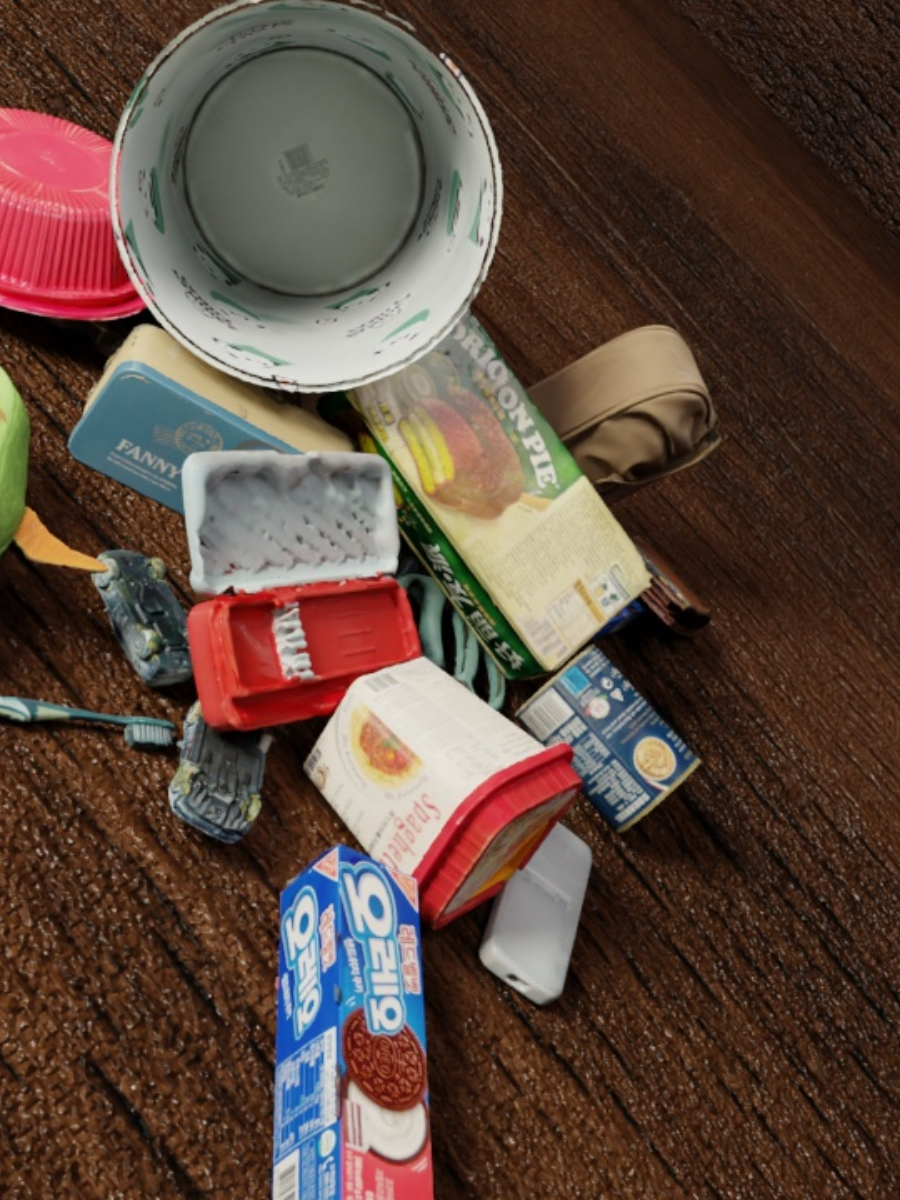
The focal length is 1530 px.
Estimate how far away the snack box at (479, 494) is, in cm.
104.1
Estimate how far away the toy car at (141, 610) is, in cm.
87.5
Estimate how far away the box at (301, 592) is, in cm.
89.9
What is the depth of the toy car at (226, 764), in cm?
83.4
